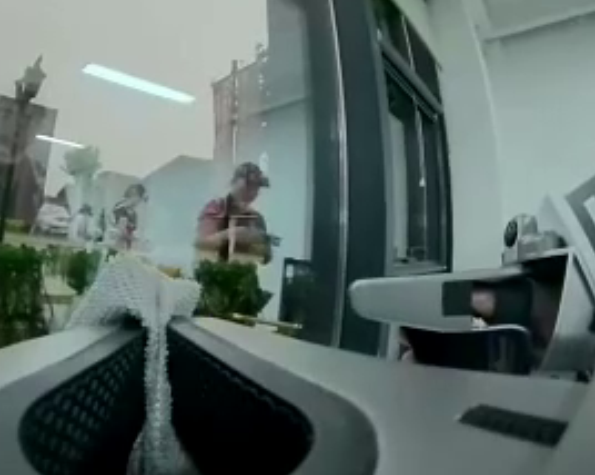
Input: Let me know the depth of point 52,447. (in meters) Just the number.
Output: 0.074
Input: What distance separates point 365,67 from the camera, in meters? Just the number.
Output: 1.012
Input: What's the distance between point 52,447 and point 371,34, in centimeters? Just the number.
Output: 119.4
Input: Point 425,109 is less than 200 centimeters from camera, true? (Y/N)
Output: Y
